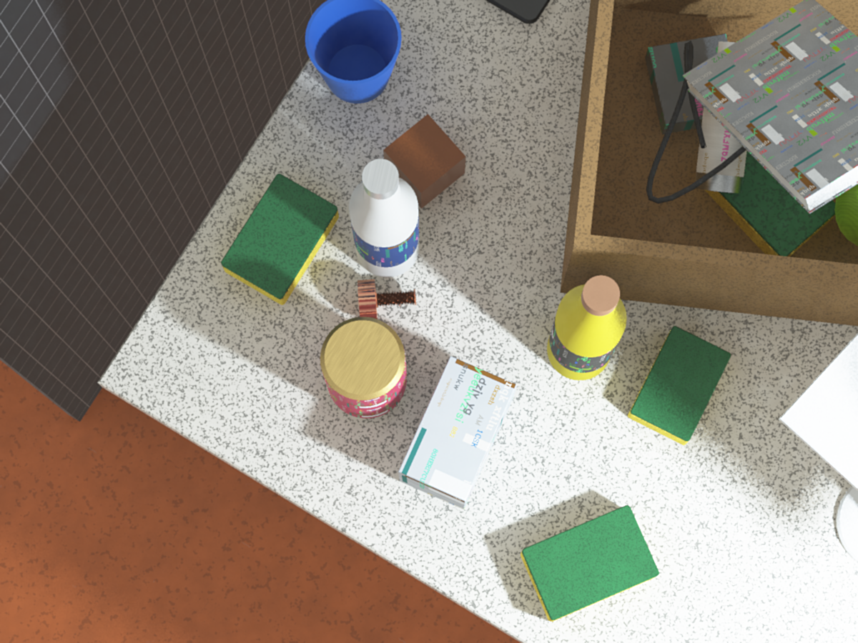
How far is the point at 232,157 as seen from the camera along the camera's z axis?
8.550ft

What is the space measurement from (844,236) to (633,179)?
205 millimetres

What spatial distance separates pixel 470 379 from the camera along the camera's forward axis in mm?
1616

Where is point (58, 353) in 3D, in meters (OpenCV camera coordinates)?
(-0.478, 0.041, 2.350)

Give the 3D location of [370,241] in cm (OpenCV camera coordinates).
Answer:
(-5.1, -7.0, 158.7)

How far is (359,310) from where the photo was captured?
5.479 feet

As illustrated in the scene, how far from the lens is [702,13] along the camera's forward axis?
1.753m

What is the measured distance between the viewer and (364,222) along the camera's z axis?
5.124 feet

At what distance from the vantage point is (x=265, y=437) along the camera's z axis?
1.679m

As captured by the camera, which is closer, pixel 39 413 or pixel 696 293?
pixel 696 293

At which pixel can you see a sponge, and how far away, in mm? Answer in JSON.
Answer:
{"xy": [679, 385], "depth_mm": 1657}

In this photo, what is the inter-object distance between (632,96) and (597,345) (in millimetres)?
313

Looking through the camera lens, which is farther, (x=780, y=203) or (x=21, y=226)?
(x=21, y=226)

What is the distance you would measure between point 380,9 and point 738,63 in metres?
0.331

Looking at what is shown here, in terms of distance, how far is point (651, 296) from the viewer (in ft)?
5.513

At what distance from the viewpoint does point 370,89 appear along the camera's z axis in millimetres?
1691

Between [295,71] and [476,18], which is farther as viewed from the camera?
[295,71]

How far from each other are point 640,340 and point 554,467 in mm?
144
